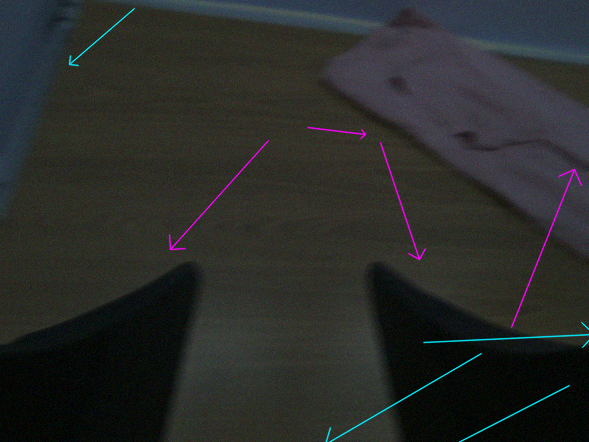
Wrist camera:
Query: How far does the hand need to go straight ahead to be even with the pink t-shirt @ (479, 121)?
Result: 32.4 cm
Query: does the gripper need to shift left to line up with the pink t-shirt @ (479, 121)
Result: No
